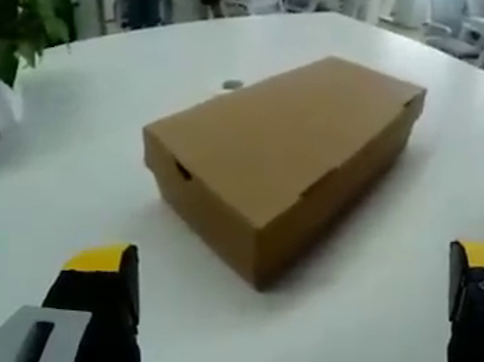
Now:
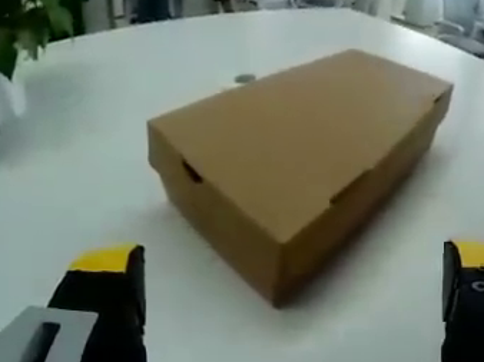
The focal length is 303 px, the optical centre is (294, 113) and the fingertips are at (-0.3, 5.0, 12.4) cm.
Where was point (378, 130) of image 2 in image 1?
[351, 132]
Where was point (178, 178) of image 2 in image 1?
[171, 177]
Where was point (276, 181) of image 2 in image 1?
[255, 178]
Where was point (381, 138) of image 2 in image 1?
[353, 139]
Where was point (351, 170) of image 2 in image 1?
[321, 168]
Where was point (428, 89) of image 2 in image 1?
[400, 94]
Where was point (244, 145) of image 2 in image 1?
[229, 147]
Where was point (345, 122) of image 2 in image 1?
[320, 126]
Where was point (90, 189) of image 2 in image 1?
[90, 190]
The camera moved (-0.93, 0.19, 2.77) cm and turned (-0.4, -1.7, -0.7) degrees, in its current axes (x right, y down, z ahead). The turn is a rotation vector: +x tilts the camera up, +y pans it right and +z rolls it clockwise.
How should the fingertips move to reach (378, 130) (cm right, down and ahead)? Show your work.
Match in image 1: (351, 132)
Lens distortion: too large to triangulate
Estimated depth ≈ 23.4 cm
Right of the camera ≈ 6.7 cm
Down from the camera ≈ 1.4 cm
Offset = (right, down, depth) − fingertips = (6.7, 1.4, 23.4) − (-0.3, 5.0, 12.4) = (7.0, -3.6, 11.0) cm
Between the fingers? no
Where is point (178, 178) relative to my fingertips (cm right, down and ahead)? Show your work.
Match in image 1: (171, 177)
Lens distortion: too large to triangulate
Estimated depth ≈ 21.2 cm
Right of the camera ≈ -8.7 cm
Down from the camera ≈ 4.8 cm
Offset = (right, down, depth) − fingertips = (-8.7, 4.8, 21.2) − (-0.3, 5.0, 12.4) = (-8.4, -0.2, 8.8) cm
Between the fingers? no
